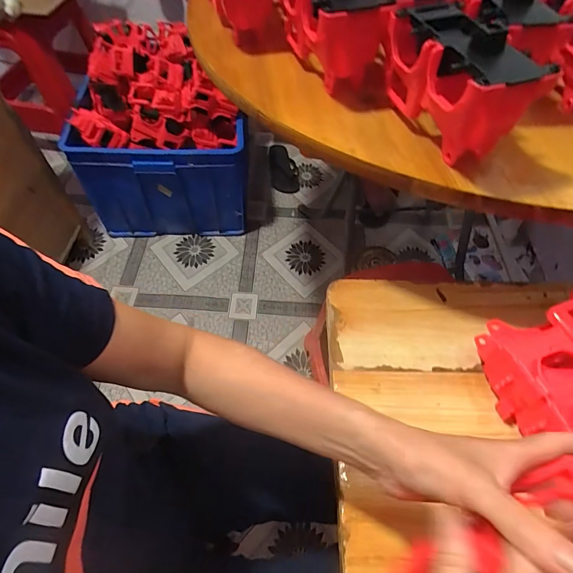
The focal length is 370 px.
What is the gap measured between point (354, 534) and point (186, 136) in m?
1.007

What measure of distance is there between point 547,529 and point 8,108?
1.157m

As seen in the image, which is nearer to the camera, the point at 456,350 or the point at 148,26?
the point at 456,350

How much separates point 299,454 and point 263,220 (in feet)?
3.118

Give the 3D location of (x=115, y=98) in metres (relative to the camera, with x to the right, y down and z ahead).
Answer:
(-0.526, -0.579, 1.144)

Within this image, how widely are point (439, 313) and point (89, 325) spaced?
15.96 inches

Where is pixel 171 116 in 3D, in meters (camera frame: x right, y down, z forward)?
(-0.322, -0.477, 1.044)

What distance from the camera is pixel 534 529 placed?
20.1 centimetres

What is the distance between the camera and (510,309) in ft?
1.585

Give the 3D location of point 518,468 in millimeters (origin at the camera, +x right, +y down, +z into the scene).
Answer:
(153, 120, 245)

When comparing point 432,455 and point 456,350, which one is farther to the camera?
point 456,350

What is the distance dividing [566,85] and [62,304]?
1.895 feet

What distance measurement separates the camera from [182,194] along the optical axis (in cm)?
109.2

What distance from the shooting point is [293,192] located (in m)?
1.403

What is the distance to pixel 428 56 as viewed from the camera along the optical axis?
1.119 ft

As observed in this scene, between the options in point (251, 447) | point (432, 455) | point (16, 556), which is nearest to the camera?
point (16, 556)

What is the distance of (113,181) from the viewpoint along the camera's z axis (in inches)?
41.44

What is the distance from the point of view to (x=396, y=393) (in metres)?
0.423

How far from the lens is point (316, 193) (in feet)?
4.655

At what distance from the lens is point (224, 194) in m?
1.104

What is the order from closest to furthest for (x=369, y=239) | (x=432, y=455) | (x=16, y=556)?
(x=16, y=556) → (x=432, y=455) → (x=369, y=239)

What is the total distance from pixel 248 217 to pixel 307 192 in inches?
10.77

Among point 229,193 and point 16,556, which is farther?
point 229,193
